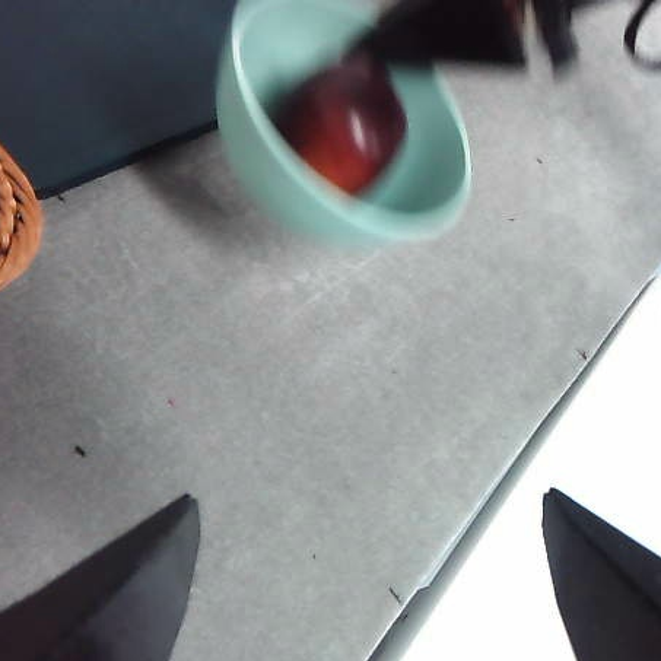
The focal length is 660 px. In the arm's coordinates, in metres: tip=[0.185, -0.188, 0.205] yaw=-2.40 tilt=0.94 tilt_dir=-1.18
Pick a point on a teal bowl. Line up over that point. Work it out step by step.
Teal bowl: at (282, 40)
Spot straight below the gripper: (182, 625)
Error right in the image: about -0.004 m
Error up in the image: about 0.249 m
Image right, in the arm's axes = (cos(yaw), sin(yaw)) = (cos(-2.40), sin(-2.40)) = (-0.737, -0.675)
Image up, in the arm's axes = (-sin(yaw), cos(yaw)) = (0.675, -0.737)
Move = error right * image right + error up * image up = -0.004 * (-0.737, -0.675) + 0.249 * (0.675, -0.737) = (0.171, -0.181) m
Target = tip + move = (0.185, -0.188) + (0.171, -0.181) = (0.356, -0.369) m
Distance to move = sqrt(0.171^2 + (-0.181)^2) = 0.249 m
Lined up already (within 0.02 m)? 0.249 >= 0.02, so no
